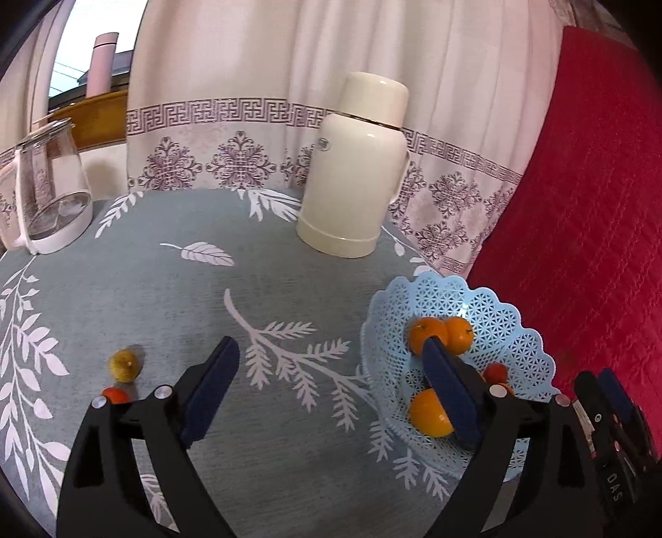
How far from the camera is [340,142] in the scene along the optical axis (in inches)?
10.81

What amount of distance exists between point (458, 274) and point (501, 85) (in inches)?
29.19

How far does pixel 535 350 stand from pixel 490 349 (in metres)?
0.057

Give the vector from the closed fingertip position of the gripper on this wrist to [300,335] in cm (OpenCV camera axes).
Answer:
(-2.6, 2.4, 9.9)

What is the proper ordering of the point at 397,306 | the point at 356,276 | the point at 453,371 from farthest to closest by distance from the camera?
1. the point at 356,276
2. the point at 397,306
3. the point at 453,371

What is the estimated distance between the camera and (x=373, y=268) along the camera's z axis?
0.341 m

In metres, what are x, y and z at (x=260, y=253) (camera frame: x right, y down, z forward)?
(-0.086, -0.023, 0.314)

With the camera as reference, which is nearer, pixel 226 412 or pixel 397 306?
pixel 226 412

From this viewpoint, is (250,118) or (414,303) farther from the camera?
(250,118)

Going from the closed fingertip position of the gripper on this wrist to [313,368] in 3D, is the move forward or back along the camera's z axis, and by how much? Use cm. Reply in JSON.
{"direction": "forward", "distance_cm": 7.3}

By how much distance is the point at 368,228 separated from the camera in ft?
1.122

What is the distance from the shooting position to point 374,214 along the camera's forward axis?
0.334 metres

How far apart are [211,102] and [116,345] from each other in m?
0.446

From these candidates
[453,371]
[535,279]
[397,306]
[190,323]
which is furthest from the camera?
[535,279]

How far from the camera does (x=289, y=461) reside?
136 mm

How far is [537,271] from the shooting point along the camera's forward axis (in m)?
0.737

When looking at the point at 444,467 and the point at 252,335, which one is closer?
the point at 444,467

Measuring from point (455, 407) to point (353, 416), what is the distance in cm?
12.2

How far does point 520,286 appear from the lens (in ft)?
2.635

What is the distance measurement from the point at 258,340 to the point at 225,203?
0.276 meters

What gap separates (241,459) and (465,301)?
0.268 meters

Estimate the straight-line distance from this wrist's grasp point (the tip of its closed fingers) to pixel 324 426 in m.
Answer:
0.087

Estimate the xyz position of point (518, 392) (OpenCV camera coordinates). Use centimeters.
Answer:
(19.7, 12.5, 18.7)

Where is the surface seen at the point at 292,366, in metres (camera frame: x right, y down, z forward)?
(-0.030, 0.079, 0.200)

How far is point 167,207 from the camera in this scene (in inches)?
13.83

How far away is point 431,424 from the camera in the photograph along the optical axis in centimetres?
15.0

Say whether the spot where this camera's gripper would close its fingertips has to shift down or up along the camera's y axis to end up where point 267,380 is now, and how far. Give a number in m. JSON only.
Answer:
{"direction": "down", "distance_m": 0.051}
